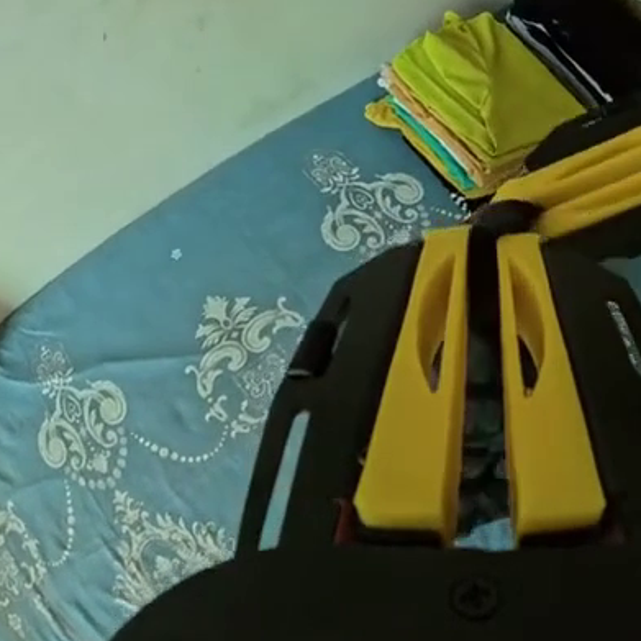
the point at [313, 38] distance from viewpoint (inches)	39.8
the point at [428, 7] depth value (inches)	42.4
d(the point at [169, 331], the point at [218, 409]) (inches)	8.2
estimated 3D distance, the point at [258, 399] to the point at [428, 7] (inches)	43.3
